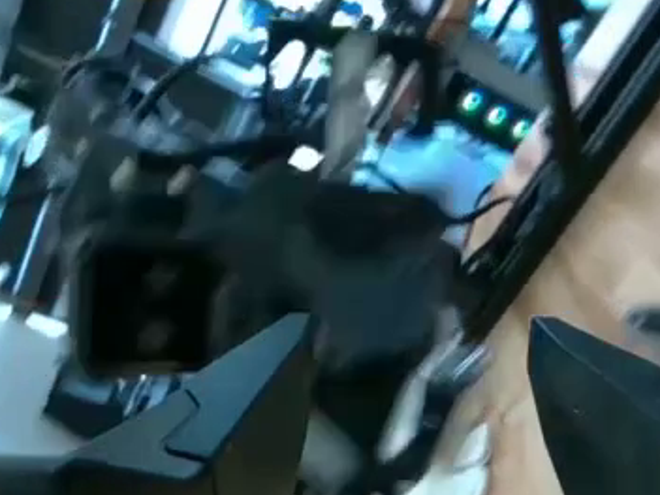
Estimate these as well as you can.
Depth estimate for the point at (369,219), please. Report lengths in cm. 17.4 centimeters
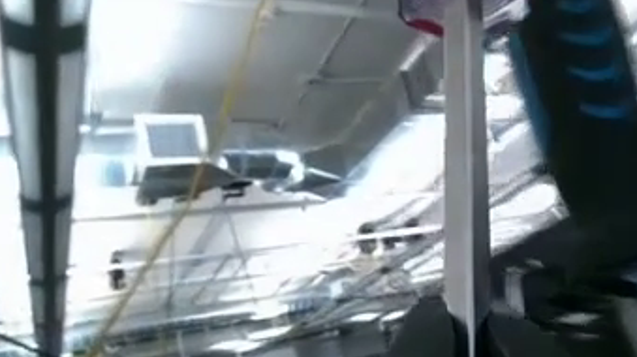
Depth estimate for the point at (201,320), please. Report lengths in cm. 414.9 centimeters
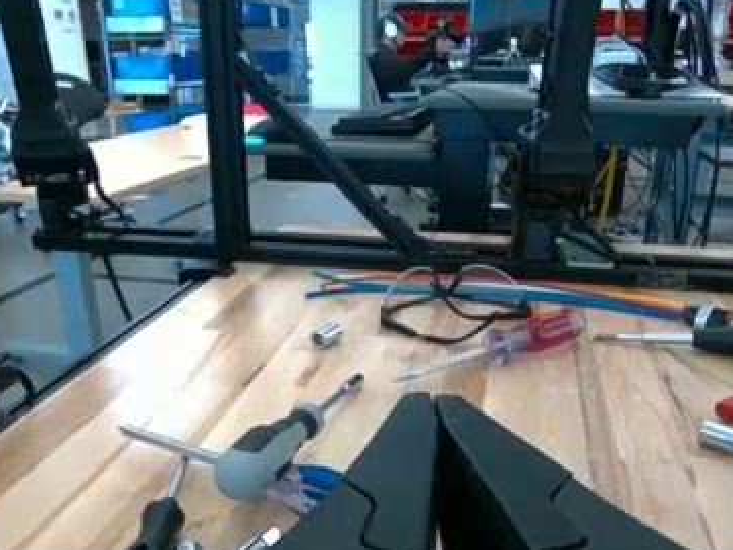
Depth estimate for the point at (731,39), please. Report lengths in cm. 296.4 centimeters
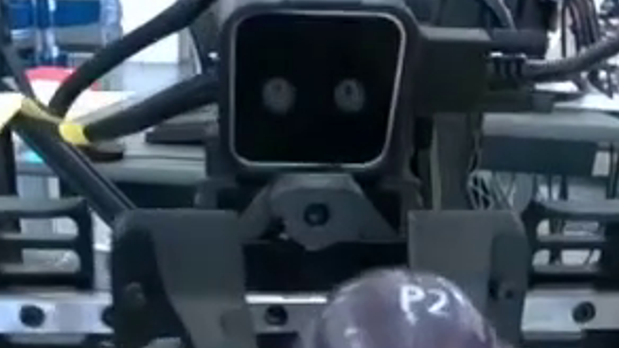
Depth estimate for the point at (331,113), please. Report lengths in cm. 18.6 centimeters
